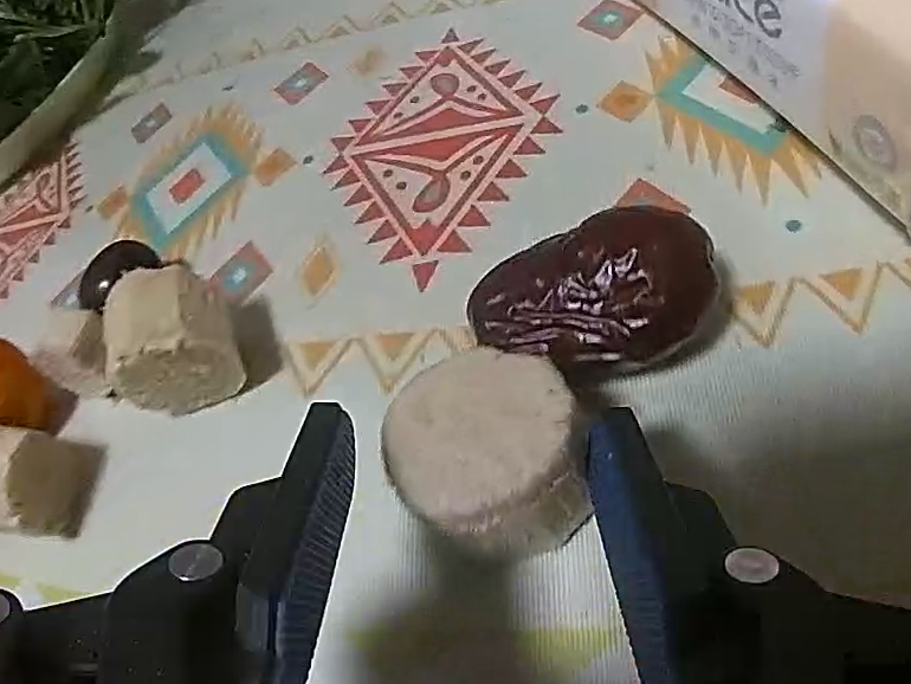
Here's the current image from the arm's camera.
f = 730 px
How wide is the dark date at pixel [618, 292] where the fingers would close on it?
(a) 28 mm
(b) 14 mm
a
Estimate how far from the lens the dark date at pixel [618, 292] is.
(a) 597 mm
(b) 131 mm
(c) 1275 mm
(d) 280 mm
b
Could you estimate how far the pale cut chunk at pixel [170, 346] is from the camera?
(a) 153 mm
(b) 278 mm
a
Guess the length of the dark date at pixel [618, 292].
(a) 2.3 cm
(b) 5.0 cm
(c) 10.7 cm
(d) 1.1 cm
b
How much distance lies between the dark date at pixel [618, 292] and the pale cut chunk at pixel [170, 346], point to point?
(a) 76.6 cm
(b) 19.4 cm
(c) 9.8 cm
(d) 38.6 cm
c
